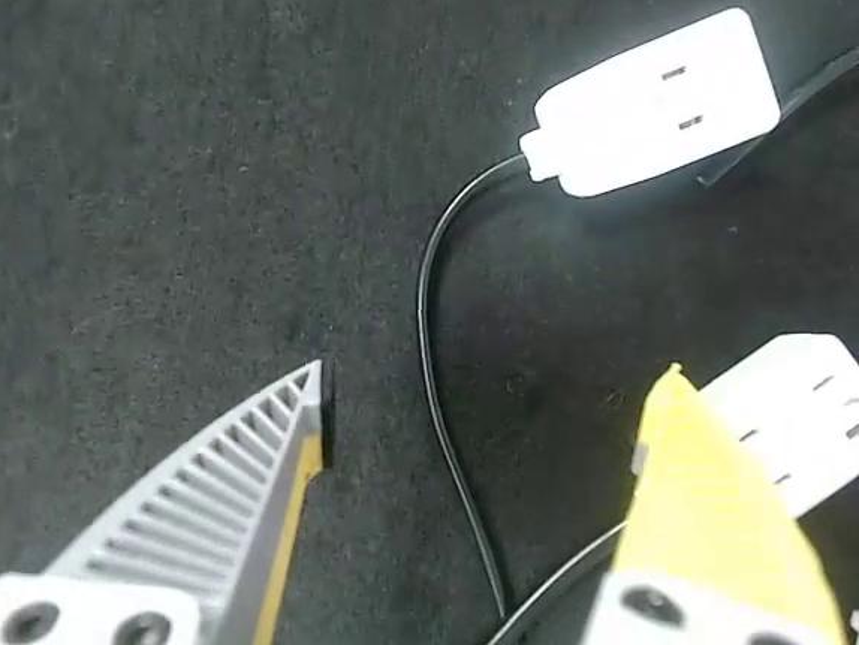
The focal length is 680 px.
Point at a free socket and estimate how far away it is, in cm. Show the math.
Location: (657, 99)
Opposite edges: (622, 53), (670, 171)
Size in pixels = √((670 − 622)² + (171 − 53)²) = 127 px
True size ≈ 2.9 cm
Distance = focal length × true size / size in pixels = 680 × 2.9 / 127 = 15.5 cm
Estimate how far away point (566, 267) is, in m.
0.17
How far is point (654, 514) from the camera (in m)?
0.08
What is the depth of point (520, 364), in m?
0.17
